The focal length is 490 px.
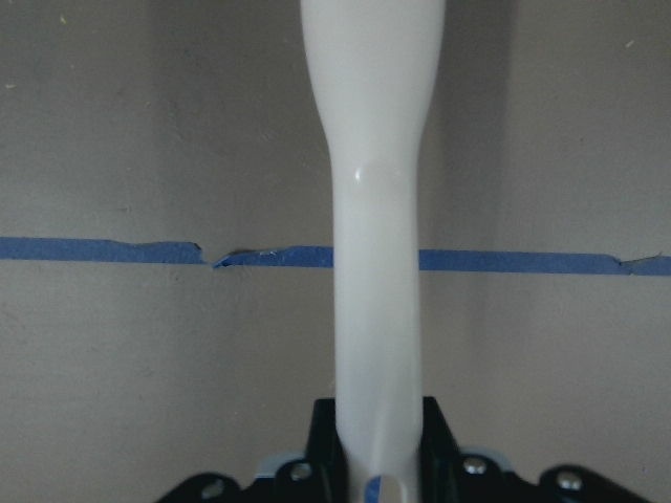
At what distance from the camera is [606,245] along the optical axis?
0.721ft

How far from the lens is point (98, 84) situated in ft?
0.621

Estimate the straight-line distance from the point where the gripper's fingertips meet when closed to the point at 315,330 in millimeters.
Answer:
72

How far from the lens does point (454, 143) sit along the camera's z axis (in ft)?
0.661

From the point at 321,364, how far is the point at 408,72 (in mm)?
140

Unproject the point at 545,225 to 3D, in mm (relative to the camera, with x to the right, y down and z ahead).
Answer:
(93, -12, 215)

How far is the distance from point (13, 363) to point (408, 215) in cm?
19.6

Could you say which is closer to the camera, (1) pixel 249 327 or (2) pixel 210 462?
(1) pixel 249 327

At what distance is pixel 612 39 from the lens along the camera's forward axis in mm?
194

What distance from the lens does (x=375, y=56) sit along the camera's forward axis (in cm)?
13.7

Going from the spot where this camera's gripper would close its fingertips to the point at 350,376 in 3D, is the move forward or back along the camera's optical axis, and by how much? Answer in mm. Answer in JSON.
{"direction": "back", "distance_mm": 22}

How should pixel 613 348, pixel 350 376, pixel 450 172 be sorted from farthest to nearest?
pixel 613 348, pixel 450 172, pixel 350 376

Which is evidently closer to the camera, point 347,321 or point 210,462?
point 347,321

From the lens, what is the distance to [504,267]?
8.66 inches

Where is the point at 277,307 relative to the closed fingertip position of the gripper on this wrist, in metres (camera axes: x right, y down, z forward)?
(-0.039, -0.033, 0.060)

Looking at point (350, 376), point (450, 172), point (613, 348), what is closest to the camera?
point (350, 376)

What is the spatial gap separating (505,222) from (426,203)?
0.037m

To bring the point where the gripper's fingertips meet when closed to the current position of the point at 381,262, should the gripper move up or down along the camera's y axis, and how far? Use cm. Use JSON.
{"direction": "up", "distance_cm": 5.5}

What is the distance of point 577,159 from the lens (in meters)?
0.207

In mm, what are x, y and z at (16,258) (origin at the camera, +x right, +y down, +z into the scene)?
(-137, 2, 208)

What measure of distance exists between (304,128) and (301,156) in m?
0.011

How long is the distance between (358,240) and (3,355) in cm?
18.3

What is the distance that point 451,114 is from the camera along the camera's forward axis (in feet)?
0.650

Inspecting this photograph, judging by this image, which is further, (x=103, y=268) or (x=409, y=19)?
(x=103, y=268)

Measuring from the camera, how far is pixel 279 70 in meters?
0.191

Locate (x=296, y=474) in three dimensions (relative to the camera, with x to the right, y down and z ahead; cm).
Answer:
(-0.9, 5.1, 11.1)

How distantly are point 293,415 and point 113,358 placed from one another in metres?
0.088
